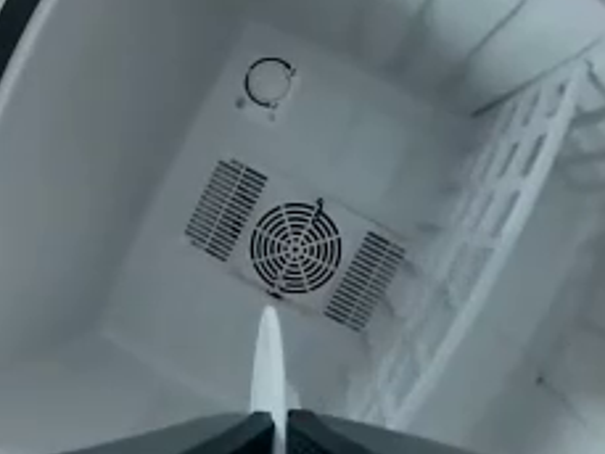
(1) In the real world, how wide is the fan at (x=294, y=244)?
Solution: roughly 3 in
